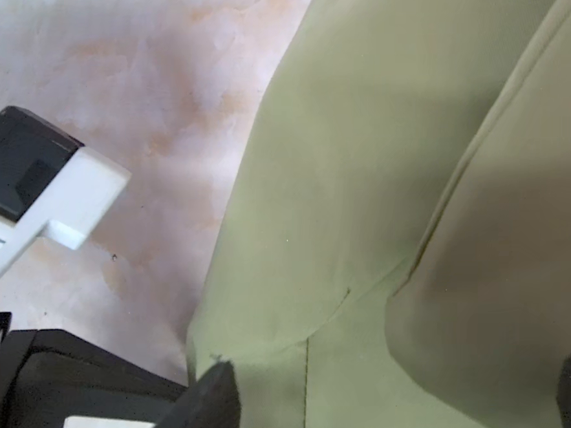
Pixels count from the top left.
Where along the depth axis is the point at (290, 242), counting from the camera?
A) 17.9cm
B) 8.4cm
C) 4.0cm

A

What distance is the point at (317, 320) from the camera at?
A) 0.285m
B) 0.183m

B

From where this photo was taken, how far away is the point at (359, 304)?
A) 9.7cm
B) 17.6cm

B

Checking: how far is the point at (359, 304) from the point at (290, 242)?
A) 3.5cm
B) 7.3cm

A

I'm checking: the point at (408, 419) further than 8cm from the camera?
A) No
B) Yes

B

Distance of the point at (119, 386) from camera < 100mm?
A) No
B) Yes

A

